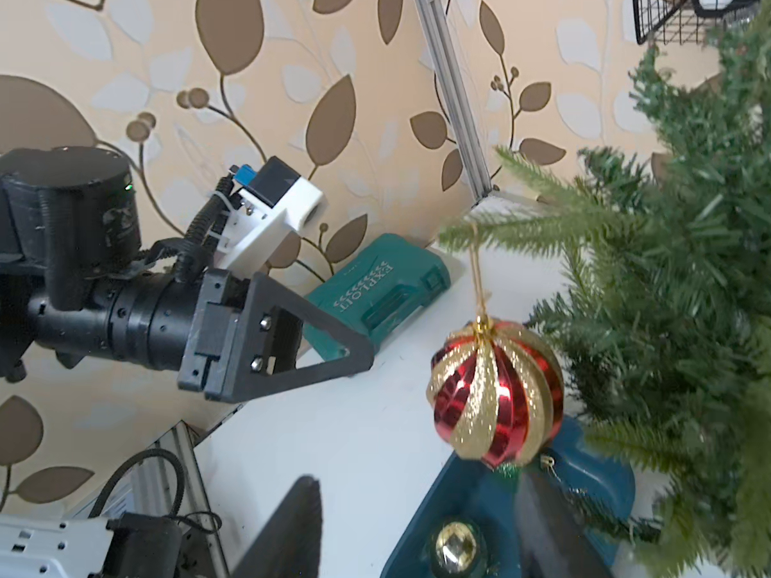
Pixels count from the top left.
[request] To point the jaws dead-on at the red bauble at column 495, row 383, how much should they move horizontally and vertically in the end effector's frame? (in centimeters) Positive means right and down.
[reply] (4.4, 7.0)
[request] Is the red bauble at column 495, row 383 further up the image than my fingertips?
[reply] yes
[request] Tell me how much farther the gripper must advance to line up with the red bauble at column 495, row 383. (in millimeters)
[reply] 113
